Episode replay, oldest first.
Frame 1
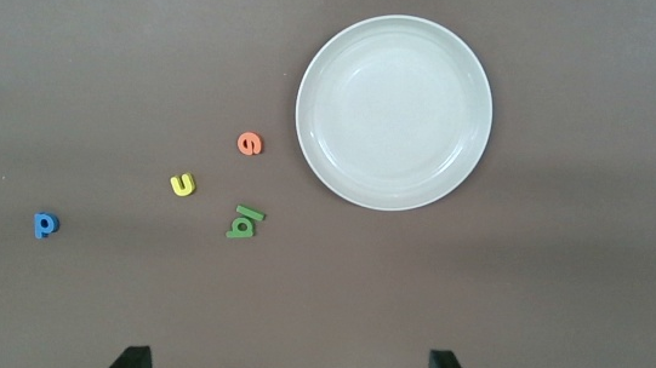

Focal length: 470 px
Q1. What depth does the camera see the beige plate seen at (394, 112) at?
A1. Approximately 49.5 centimeters

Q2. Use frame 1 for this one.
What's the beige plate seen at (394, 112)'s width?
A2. Approximately 19.9 centimeters

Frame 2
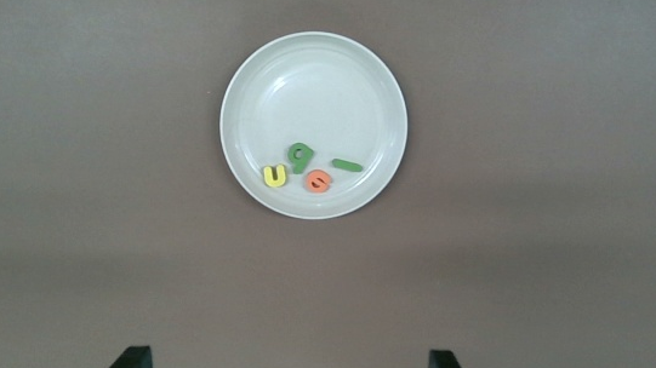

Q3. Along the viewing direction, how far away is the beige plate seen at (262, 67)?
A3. Approximately 49.8 centimeters

